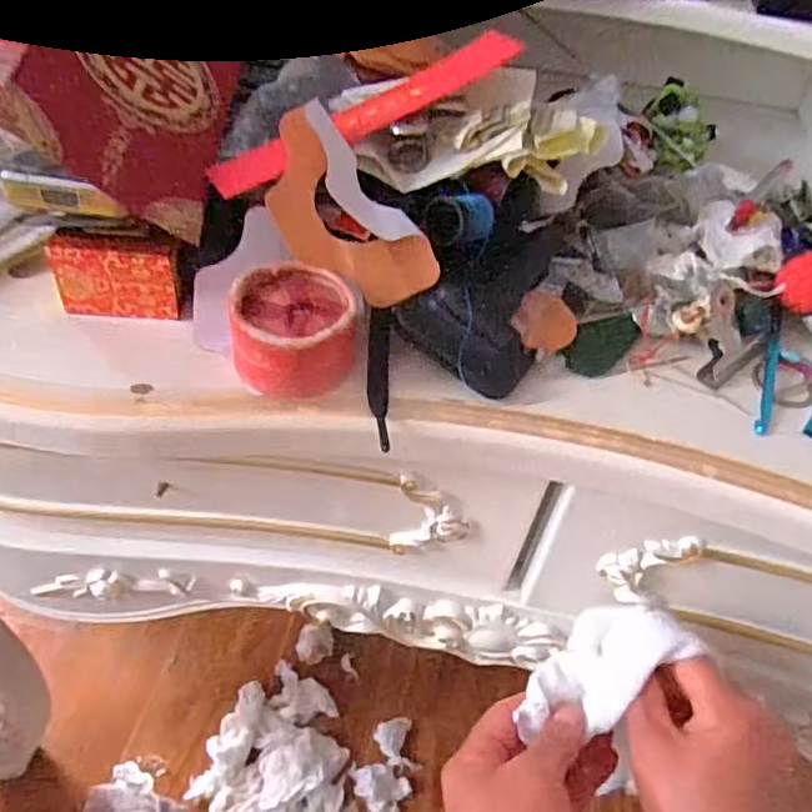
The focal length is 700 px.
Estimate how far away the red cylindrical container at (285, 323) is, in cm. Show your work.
Edges: (293, 263), (293, 398)
Actual size ≈ 5.9 cm
Apparent size = 398 − 263 = 135 px
Depth = focal length × actual size ÷ apparent size = 700 × 5.9 ÷ 135 = 30.6 cm
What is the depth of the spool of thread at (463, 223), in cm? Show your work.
Edges: (424, 220), (494, 220)
Actual size ≈ 3.3 cm
Apparent size = 494 − 424 = 70 px
Depth = focal length × actual size ÷ apparent size = 700 × 3.3 ÷ 70 = 33.0 cm
